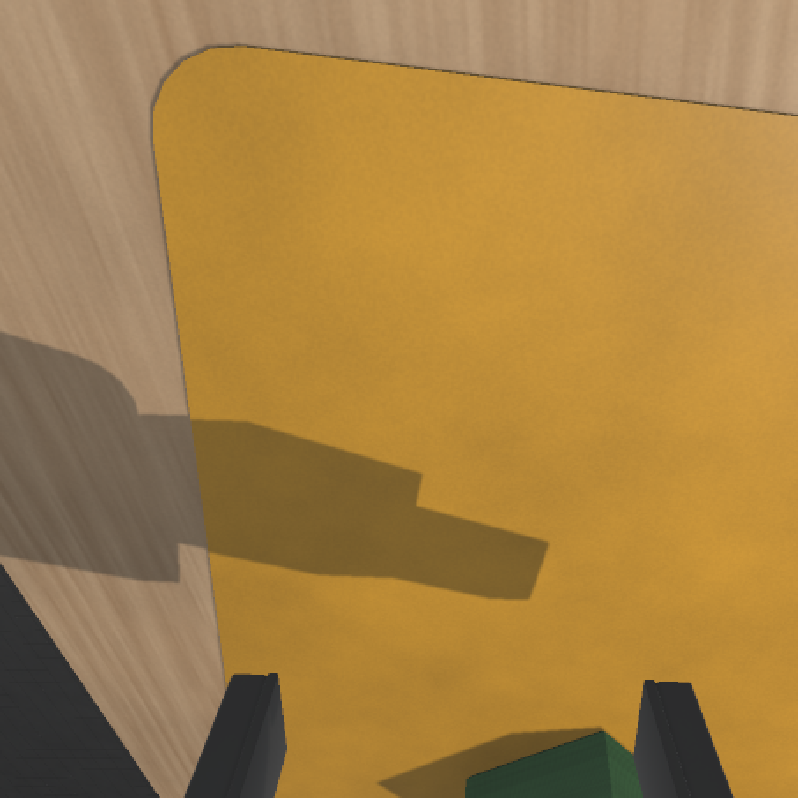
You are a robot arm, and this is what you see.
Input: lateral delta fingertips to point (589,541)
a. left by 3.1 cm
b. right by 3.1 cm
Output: b
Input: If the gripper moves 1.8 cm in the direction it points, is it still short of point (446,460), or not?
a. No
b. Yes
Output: b
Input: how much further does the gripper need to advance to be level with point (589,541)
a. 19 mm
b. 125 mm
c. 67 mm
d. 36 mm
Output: d
